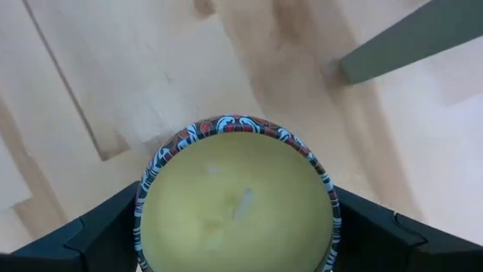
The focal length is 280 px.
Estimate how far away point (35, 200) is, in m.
0.151
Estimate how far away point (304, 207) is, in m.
0.085
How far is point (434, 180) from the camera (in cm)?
14.7
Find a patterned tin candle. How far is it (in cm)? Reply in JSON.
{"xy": [238, 215], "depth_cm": 8.8}
